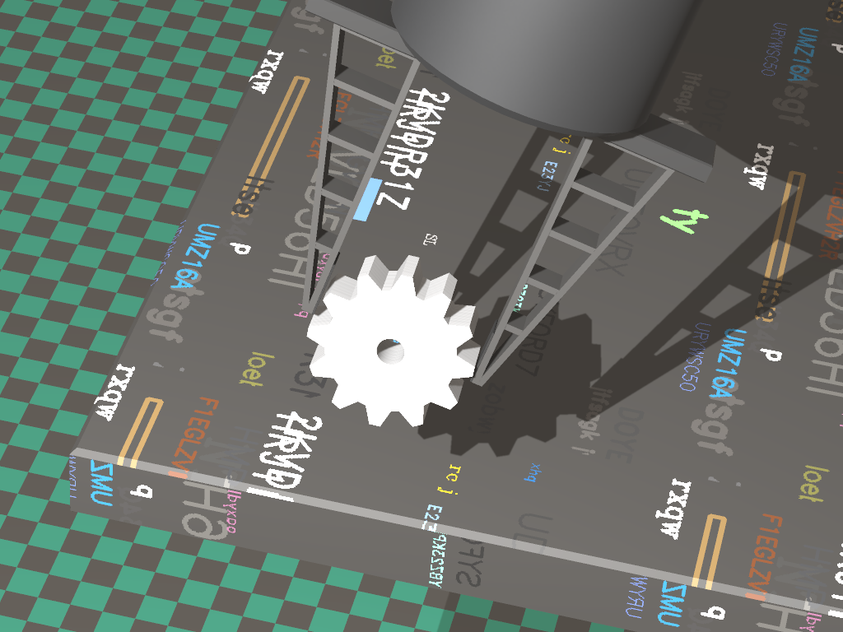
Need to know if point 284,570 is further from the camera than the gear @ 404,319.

Yes.

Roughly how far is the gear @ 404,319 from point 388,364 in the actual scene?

0.6 in.

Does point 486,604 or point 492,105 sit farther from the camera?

Point 486,604.

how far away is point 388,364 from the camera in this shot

36.3 in.

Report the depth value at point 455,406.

41.2 in.

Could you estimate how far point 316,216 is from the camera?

35.7 in.

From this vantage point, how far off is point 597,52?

33.0 in.

